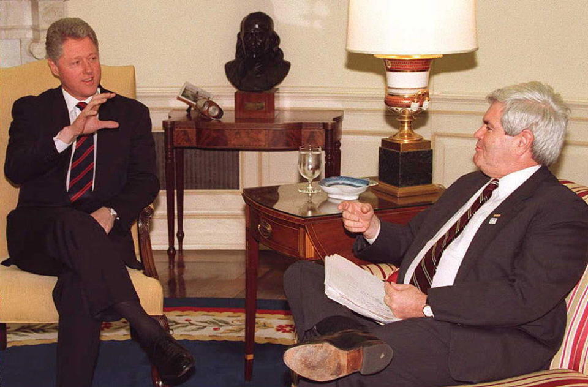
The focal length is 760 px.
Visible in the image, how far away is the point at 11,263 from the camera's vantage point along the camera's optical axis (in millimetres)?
2859

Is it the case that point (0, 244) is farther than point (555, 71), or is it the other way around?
point (555, 71)

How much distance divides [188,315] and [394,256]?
1.42 m

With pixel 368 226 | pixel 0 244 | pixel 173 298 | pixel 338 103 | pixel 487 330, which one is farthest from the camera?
pixel 338 103

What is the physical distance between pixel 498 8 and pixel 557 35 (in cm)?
35

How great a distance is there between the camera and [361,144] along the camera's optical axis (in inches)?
181

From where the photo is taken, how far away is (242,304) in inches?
148

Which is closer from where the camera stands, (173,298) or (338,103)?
(173,298)

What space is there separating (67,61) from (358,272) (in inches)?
57.1

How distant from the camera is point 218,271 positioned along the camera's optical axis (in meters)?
4.28

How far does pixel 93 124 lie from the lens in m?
2.87

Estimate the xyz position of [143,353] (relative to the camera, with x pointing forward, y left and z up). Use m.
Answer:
(3.21, 0.64, -0.68)

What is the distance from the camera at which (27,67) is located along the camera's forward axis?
3.19m

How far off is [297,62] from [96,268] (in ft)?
7.72

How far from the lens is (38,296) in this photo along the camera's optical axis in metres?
2.66

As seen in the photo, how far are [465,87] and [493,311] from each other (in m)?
2.51

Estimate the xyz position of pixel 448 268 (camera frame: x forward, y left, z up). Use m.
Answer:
(2.21, -0.45, -0.22)

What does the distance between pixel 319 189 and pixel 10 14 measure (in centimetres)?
249

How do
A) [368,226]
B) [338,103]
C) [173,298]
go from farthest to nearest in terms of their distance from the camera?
1. [338,103]
2. [173,298]
3. [368,226]

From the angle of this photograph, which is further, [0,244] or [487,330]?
[0,244]

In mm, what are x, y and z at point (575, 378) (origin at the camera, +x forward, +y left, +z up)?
(1950, -727, -478)

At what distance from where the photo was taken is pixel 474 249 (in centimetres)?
214

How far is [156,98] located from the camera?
15.1 feet
